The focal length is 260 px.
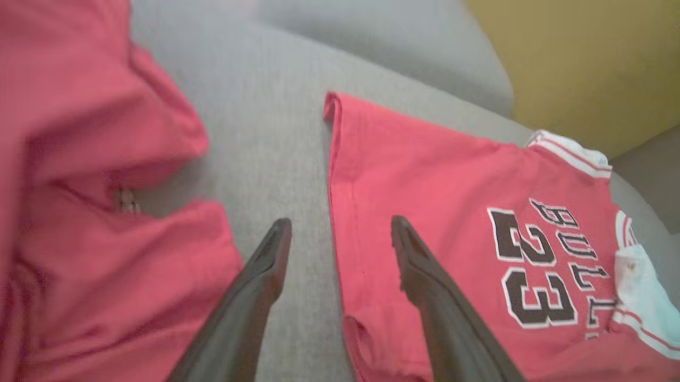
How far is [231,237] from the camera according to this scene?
0.122m

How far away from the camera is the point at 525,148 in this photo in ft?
0.976

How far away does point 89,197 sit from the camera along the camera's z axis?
3.76 inches

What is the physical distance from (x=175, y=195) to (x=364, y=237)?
0.109 metres

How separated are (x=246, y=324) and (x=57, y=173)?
81 millimetres

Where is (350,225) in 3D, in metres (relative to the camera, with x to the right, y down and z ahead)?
(0.006, 0.015, 0.162)

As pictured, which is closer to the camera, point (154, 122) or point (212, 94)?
point (154, 122)

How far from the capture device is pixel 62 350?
81mm

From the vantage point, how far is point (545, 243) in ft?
0.758

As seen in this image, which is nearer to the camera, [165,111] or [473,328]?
[473,328]

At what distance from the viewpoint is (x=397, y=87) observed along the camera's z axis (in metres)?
0.292

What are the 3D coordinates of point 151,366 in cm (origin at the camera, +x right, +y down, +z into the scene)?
(-6.8, 5.9, 9.0)

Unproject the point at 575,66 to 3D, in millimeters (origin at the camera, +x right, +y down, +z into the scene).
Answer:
(493, -287, 520)

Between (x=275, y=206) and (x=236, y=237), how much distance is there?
1.14 inches

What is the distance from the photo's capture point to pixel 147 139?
0.330 ft

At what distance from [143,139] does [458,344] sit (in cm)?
12.6

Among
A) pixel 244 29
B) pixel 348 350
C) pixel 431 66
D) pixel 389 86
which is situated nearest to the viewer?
pixel 348 350

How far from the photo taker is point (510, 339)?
168mm

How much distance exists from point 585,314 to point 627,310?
0.047 meters

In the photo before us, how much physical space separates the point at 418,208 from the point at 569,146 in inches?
10.08

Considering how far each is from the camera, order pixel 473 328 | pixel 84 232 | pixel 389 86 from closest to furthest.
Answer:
pixel 473 328 → pixel 84 232 → pixel 389 86

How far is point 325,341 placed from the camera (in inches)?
5.14

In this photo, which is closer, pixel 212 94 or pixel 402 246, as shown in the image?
pixel 402 246
